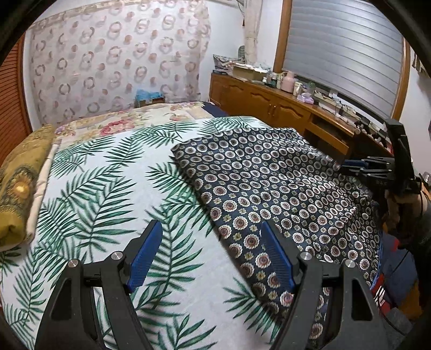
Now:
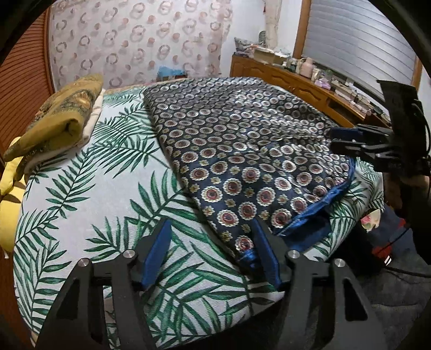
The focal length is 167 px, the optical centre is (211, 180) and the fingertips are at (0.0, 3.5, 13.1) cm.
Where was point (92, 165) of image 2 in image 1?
[40, 274]
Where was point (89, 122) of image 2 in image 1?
[32, 210]
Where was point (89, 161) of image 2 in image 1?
[36, 267]
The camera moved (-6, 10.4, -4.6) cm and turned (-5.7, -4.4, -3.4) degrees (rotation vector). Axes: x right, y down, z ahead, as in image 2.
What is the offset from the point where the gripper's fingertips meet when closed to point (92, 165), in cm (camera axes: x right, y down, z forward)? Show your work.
In image 1: (40, 274)
Lens distortion: too large to triangulate
Estimated depth: about 15.5 cm
Right of the camera: about -13.5 cm
Down from the camera: about -1.7 cm
From the fingertips = (right, down, depth) - fingertips = (-13.5, -1.7, 15.5) - (0.0, 3.5, 13.1) = (-13.5, -5.2, 2.4) cm
If I closed now, would that point be between the fingertips? no
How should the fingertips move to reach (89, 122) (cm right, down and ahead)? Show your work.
In image 1: (32, 210)
Lens distortion: too large to triangulate
Estimated depth: about 19.6 cm
Right of the camera: about -18.9 cm
Down from the camera: about -9.1 cm
From the fingertips = (right, down, depth) - fingertips = (-18.9, -9.1, 19.6) - (0.0, 3.5, 13.1) = (-18.9, -12.6, 6.5) cm
If I closed now, would that point be between the fingertips? no
